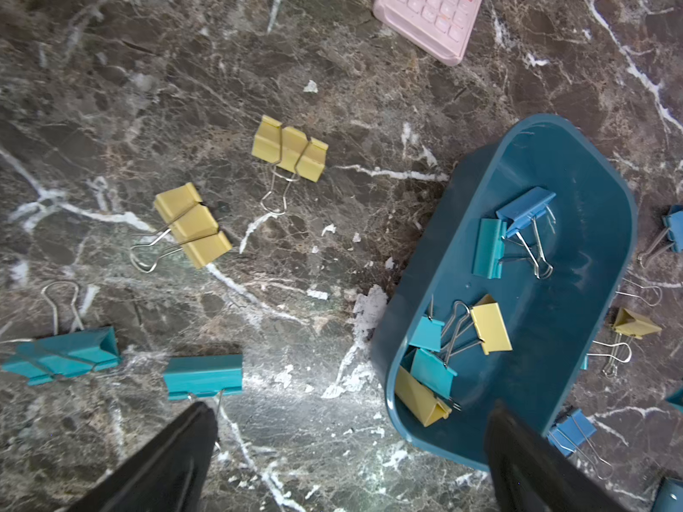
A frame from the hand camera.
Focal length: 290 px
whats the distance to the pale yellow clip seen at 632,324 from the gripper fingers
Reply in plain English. The straight-line distance between the gripper tips and the pale yellow clip seen at 632,324 is 409 mm.
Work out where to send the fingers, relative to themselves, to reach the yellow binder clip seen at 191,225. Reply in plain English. The gripper-frame move from the fingertips to the yellow binder clip seen at 191,225 is 104 mm to the left, 19 mm up and 116 mm forward.
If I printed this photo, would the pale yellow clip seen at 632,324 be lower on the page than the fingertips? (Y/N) N.
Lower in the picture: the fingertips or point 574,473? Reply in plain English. In the picture, point 574,473 appears lower than the fingertips.
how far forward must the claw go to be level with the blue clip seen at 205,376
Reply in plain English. Counting only the direction the gripper points, the blue clip seen at 205,376 is ahead of the jaw tips by 83 mm.
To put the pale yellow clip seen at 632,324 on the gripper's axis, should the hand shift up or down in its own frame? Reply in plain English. For pointing at the pale yellow clip seen at 632,324, the required vertical shift in the gripper's frame is down.
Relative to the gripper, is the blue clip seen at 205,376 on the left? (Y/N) Y
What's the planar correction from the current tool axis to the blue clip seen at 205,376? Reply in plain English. The alignment correction needed for the blue clip seen at 205,376 in the end effector's frame is 101 mm to the left and 75 mm down.
